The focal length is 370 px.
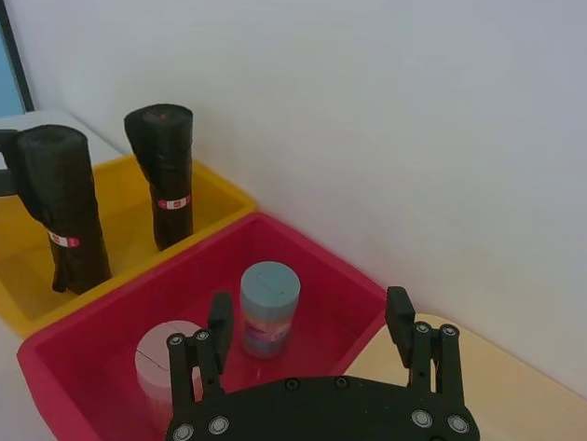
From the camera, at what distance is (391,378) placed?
33.0 cm

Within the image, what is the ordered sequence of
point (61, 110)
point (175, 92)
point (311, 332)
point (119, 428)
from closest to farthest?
point (119, 428) < point (311, 332) < point (175, 92) < point (61, 110)

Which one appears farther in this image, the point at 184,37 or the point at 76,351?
the point at 184,37

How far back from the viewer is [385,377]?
12.96 inches

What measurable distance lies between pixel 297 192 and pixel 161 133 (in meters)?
0.142

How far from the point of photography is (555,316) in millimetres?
263

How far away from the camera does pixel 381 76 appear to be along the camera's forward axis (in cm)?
27.3

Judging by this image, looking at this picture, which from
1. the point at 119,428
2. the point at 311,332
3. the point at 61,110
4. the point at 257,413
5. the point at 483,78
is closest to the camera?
the point at 257,413

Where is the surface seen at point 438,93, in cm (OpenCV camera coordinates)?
(10.0, -8.8, 25.2)

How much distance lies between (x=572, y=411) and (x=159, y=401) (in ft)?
0.976

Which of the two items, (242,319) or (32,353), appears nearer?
(32,353)

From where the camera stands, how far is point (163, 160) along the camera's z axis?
34.5 cm

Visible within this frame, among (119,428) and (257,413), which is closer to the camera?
(257,413)

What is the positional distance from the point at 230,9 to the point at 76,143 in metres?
0.183

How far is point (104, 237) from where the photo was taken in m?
0.431

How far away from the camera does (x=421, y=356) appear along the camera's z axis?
137 millimetres

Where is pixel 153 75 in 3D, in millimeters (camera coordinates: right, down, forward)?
(-176, -182, 456)

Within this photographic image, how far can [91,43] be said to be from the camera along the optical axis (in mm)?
521

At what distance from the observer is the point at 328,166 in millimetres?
340

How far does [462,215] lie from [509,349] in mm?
120

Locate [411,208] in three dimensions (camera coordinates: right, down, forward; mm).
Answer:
(97, -10, 303)

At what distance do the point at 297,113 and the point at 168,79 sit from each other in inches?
7.86

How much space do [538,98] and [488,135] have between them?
35mm
